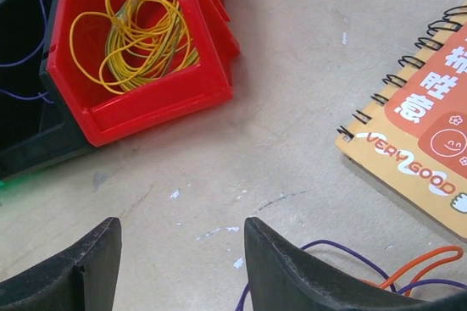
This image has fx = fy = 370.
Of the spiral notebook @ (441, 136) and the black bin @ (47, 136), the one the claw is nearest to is the spiral notebook.
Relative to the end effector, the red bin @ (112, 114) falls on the left.
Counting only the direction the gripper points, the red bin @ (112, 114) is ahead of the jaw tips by 12.7 cm.
